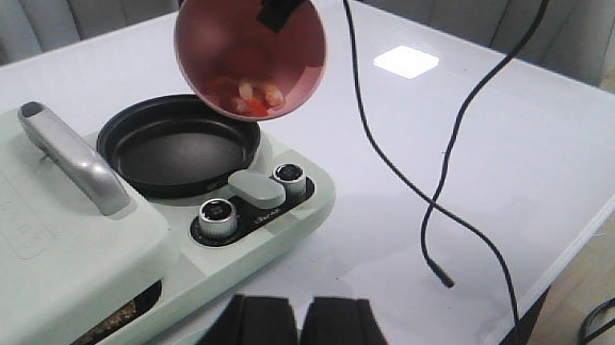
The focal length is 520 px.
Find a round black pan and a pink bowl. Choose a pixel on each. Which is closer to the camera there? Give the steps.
Round black pan: pixel (171, 146), depth ≈ 57.6 cm
Pink bowl: pixel (226, 50), depth ≈ 49.6 cm
Compare the depths: 49.6 < 57.6
Answer: pink bowl
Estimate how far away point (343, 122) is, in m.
0.71
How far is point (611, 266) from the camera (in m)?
1.61
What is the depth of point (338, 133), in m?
0.69
